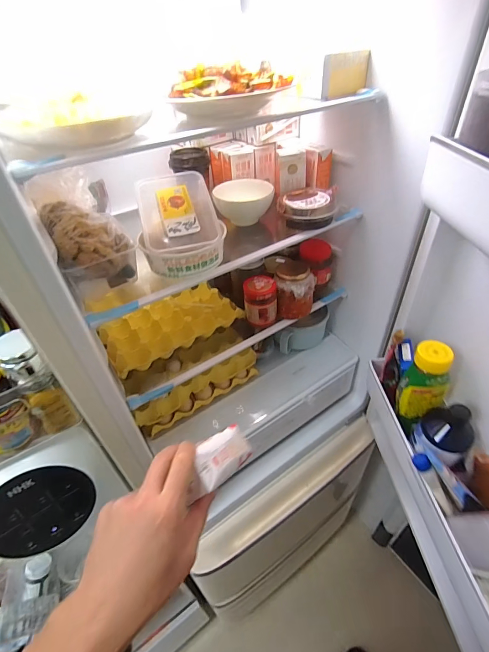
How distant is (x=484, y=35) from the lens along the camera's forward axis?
1.380 ft

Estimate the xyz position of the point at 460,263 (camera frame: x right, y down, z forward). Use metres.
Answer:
(0.340, -0.098, 0.529)

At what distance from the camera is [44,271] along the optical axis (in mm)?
285

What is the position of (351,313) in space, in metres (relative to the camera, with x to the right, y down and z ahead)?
(0.269, -0.032, 0.845)

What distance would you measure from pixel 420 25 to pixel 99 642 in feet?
2.585

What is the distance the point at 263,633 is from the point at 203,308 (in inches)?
54.98

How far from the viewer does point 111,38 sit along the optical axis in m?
0.628

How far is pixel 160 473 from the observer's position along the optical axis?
32.0 centimetres

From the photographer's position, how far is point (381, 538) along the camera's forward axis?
1.460m

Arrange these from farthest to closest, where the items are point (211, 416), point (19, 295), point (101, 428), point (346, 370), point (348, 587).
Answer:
point (348, 587) > point (346, 370) > point (211, 416) > point (101, 428) > point (19, 295)

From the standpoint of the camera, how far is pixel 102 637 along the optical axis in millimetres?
260

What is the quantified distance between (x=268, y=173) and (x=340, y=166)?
0.514 feet

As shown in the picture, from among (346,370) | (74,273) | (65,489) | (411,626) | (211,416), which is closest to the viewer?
(74,273)

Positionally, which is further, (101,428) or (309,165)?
(309,165)

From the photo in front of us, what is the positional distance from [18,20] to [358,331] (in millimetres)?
896

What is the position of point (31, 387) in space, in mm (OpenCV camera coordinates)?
(-292, 85, 459)

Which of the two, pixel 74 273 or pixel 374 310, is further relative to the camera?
pixel 374 310

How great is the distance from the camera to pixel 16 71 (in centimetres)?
57.9

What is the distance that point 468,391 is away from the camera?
1.880ft

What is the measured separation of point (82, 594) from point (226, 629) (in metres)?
1.417

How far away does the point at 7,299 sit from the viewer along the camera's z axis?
0.280 m

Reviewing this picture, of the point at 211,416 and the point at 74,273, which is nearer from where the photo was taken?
the point at 74,273

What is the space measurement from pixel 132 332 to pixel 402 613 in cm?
153.5
